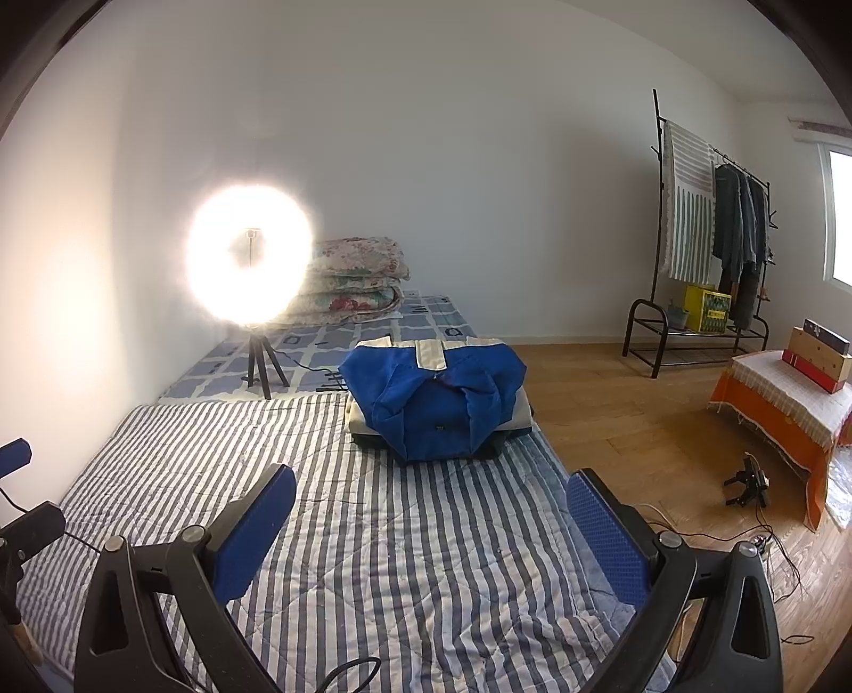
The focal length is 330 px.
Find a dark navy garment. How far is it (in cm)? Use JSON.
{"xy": [430, 415], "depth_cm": 52.7}
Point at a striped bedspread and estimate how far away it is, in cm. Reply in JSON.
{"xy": [451, 571], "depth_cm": 36.2}
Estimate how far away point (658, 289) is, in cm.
181.9
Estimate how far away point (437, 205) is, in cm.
169.9
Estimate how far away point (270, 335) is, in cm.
125.8
